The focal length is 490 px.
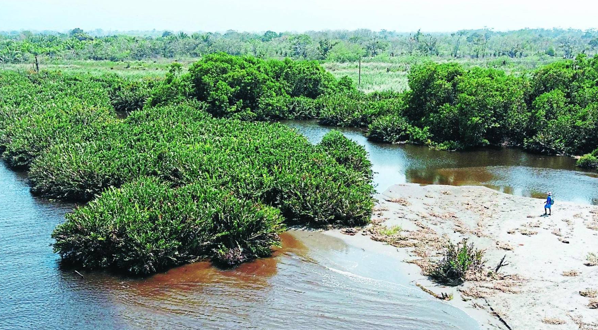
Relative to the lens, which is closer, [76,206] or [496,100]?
[76,206]

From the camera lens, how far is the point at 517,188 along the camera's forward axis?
99.6 ft

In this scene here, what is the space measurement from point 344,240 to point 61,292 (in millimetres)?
11974

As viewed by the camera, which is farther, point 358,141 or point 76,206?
point 358,141

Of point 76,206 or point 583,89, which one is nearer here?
point 76,206

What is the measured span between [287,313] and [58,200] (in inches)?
718

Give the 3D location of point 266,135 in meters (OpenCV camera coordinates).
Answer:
(-2.25, -2.07, 33.91)

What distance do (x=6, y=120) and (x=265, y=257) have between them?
110ft

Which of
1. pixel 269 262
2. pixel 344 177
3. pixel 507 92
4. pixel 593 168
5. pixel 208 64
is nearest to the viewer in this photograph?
pixel 269 262

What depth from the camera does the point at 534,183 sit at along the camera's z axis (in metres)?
31.4

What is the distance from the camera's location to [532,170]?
34.9 meters

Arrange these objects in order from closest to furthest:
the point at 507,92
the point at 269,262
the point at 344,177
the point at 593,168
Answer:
the point at 269,262
the point at 344,177
the point at 593,168
the point at 507,92

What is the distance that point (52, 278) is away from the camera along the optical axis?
771 inches

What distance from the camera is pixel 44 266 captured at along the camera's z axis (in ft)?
67.4

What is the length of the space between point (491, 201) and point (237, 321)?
677 inches

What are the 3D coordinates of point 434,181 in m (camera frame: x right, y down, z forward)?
(9.02, 1.12, 32.51)

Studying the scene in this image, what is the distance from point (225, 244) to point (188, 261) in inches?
67.9

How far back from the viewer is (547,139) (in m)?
38.7

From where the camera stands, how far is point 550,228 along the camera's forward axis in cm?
2293

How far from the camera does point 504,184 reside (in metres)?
31.3

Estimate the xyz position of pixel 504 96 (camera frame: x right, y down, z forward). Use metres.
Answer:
(17.31, -5.75, 41.00)

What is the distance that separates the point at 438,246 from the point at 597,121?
23288mm

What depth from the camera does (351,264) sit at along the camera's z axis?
2028 cm
